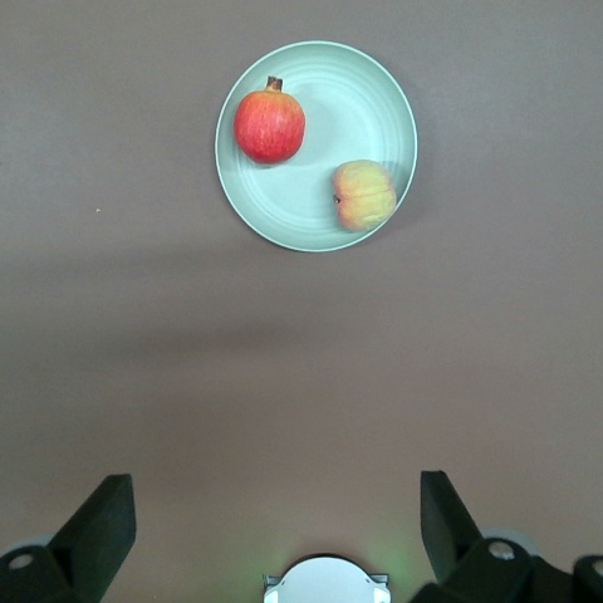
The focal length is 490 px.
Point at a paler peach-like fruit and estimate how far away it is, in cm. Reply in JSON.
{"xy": [364, 195], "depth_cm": 50.8}
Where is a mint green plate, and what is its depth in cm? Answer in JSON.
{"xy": [338, 108], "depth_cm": 53.9}
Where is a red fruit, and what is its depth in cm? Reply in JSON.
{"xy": [270, 124], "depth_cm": 46.5}
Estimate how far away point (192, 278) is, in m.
0.595
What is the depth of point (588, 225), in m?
0.556
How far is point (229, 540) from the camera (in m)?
0.682
